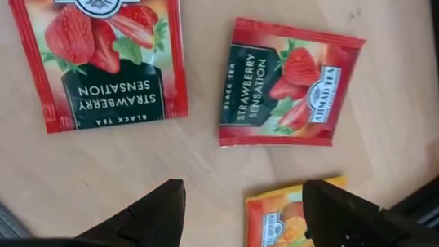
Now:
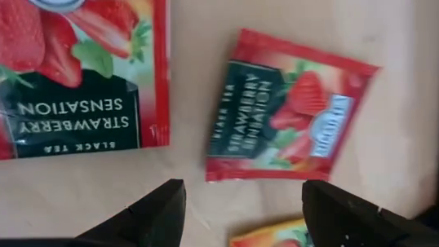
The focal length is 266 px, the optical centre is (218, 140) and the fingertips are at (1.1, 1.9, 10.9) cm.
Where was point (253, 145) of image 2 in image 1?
[257, 114]
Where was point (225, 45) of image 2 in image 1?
[227, 31]
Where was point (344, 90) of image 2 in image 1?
[333, 62]
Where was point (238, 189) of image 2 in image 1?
[249, 153]
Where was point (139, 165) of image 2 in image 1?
[166, 133]
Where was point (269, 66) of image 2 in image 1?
[263, 46]
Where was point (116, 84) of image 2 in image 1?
[144, 69]
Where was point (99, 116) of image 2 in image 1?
[133, 95]
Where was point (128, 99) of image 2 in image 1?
[154, 80]
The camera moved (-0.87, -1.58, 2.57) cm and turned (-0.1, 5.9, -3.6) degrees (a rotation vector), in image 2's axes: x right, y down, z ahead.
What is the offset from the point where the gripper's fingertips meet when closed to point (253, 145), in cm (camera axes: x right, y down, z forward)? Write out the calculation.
Match in image 1: (257, 114)
Lens distortion: small
Corrected for the turn = (257, 114) rotated by (0.1, -5.9, 3.6) degrees = (231, 115)
Shift in y = 115 - 145 = -30 px
Pixels from centre = 115 - 140 = -25 px
Depth = (focal length * move down - pixels from centre * move ahead) / shift = (266 * (-1.58) - (-25) * 2.57) / (-30) = (-420.28 - (-64.25)) / (-30) = -356.03 / (-30) = 11.9 cm
Right of the camera = (x - centre x) * depth / focal length = (253 - 218) * 11.9 / 266 = 1.6 cm
Down from the camera = (y - centre y) * depth / focal length = (145 - 140) * 11.9 / 266 = 0.2 cm
From the fingertips = (right, down, depth) - fingertips = (1.6, 0.2, 11.9) - (1.1, 1.9, 10.9) = (0.5, -1.7, 1.0) cm
Would closing now pinch that exact spot? maybe
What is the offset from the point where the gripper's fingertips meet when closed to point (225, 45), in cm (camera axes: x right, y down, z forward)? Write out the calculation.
Match in image 1: (227, 31)
Lens distortion: small
Corrected for the turn = (227, 31) rotated by (0.1, -5.9, 3.6) degrees = (206, 30)
Shift in x = 206 - 225 = -19 px
Pixels from centre = 206 - 218 = -12 px
Depth = (focal length * move right - pixels from centre * move ahead) / shift = (266 * (-0.87) - (-12) * 2.57) / (-19) = (-231.42 - (-30.84)) / (-19) = -200.58 / (-19) = 10.6 cm
Right of the camera = (x - centre x) * depth / focal length = (225 - 218) * 10.6 / 266 = 0.3 cm
Down from the camera = (y - centre y) * depth / focal length = (45 - 140) * 10.6 / 266 = -3.8 cm
From the fingertips = (right, down, depth) - fingertips = (0.3, -3.8, 10.6) - (1.1, 1.9, 10.9) = (-0.8, -5.7, -0.3) cm
Would closing now pinch that exact spot? no
